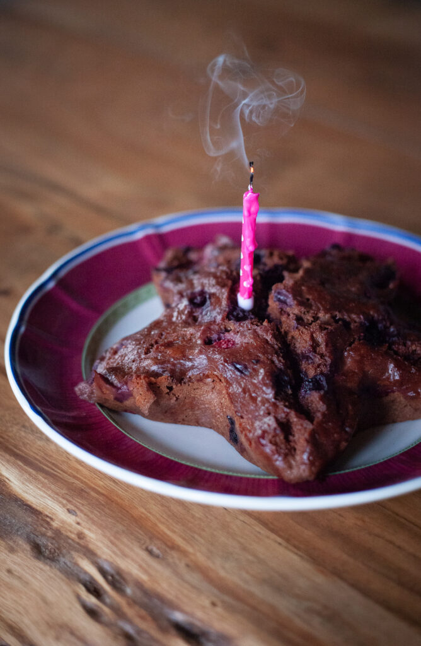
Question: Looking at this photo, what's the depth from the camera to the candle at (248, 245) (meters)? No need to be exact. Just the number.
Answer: 0.37

